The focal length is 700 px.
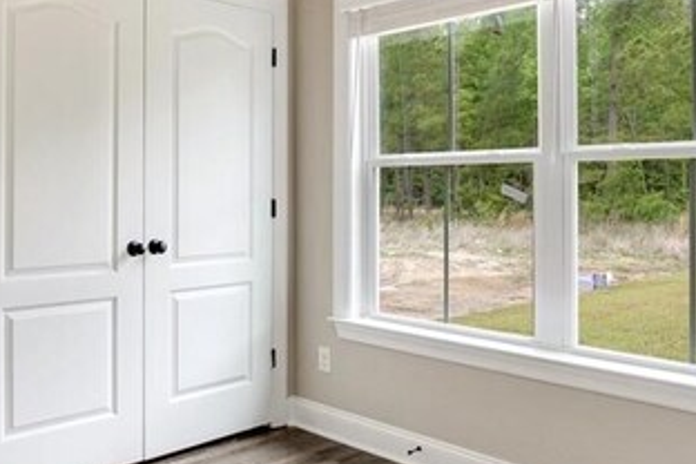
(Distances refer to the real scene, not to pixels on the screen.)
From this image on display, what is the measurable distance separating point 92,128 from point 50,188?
0.31 m

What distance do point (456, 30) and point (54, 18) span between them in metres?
1.70

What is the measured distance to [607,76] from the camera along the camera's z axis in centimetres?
275

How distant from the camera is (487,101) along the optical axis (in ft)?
9.98

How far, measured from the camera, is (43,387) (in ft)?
8.58

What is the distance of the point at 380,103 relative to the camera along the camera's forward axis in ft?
11.1

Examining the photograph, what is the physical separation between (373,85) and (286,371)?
4.98 feet

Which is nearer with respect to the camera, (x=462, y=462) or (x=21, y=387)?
(x=21, y=387)

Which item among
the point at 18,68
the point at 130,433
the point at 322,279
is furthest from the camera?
the point at 322,279

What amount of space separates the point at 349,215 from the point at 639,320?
4.18 ft

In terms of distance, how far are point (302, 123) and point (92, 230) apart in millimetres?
1285

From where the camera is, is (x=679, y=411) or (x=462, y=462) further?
(x=462, y=462)

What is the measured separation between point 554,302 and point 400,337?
688mm

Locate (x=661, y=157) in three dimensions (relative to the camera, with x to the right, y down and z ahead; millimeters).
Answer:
(1046, -267, 2632)

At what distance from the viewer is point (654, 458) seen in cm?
262

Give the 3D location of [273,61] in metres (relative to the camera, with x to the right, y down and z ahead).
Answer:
(-0.39, -0.87, 3.48)

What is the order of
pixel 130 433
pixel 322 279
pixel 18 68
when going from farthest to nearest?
1. pixel 322 279
2. pixel 130 433
3. pixel 18 68

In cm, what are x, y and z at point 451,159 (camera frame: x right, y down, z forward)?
(42, -32, 313)

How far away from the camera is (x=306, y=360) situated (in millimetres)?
3654

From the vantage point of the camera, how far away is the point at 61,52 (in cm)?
257

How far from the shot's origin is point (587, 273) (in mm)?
2852

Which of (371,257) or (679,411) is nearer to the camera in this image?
(679,411)

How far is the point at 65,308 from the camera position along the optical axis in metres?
2.68
